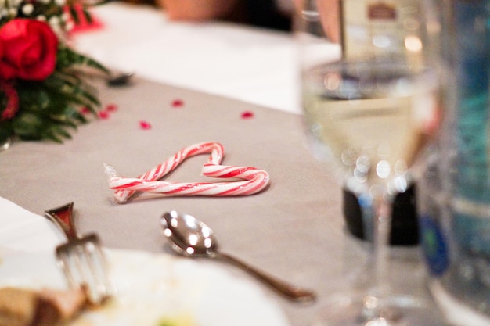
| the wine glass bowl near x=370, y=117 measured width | 7.3 centimeters. |
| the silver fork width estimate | 2.8 centimeters. |
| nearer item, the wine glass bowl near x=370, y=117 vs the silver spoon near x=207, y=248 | The wine glass bowl. |
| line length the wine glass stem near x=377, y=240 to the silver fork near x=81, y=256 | 18.5 centimeters. |
